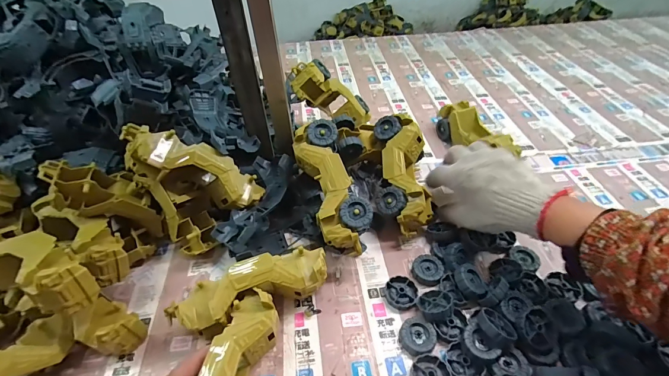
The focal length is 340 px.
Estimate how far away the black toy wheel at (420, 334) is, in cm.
36.7
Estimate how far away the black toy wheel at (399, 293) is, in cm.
40.4
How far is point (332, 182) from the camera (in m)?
0.403
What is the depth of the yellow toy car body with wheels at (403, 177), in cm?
46.9
